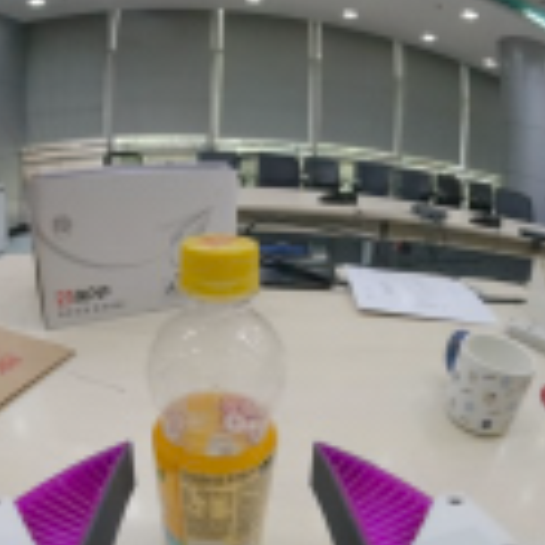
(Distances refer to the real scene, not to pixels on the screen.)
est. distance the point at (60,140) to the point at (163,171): 505.6 cm
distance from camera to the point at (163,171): 53.1 cm
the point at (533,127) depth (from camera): 357.8 cm
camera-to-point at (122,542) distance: 20.9 cm
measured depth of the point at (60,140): 449.8 cm
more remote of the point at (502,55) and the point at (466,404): the point at (502,55)
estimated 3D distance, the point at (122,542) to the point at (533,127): 508.3 cm
